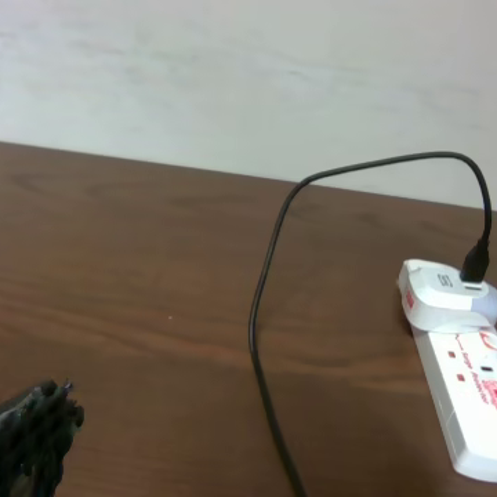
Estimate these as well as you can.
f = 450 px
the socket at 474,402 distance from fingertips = 24 centimetres.
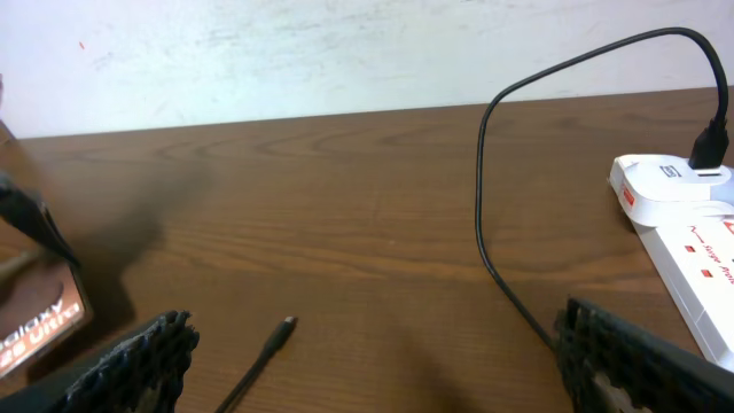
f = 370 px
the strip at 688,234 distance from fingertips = 28 centimetres.
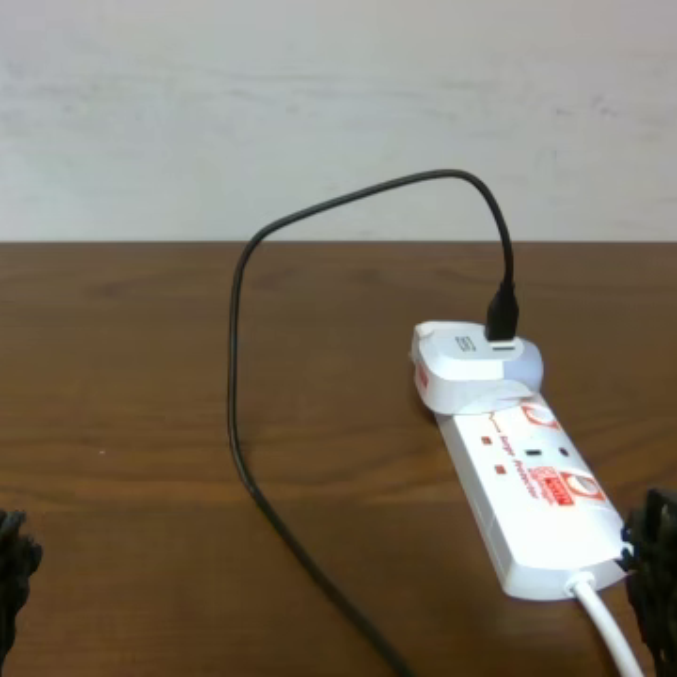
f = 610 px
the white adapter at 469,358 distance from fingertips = 26 centimetres.
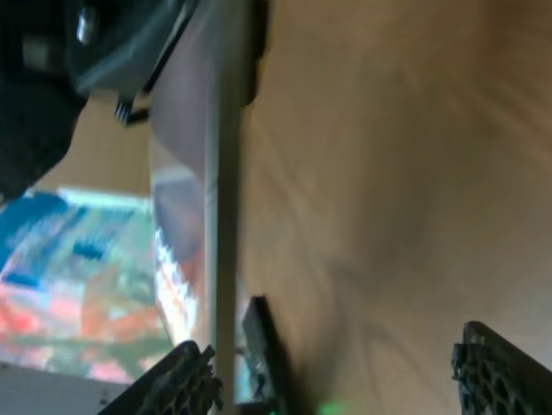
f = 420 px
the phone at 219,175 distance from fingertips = 5 centimetres.
